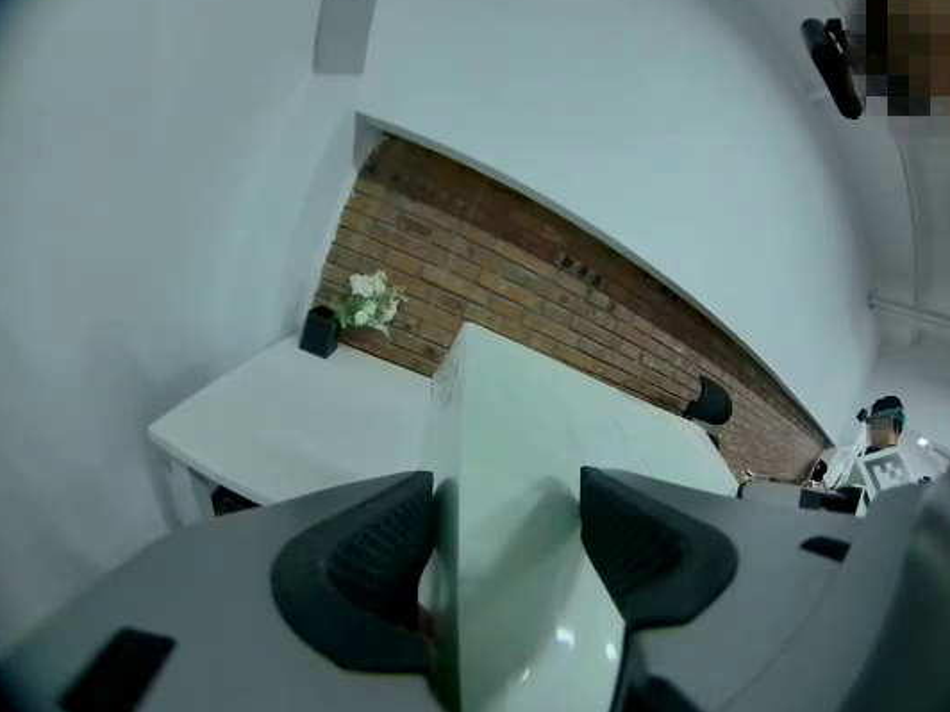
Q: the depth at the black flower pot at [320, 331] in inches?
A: approx. 26.4 inches
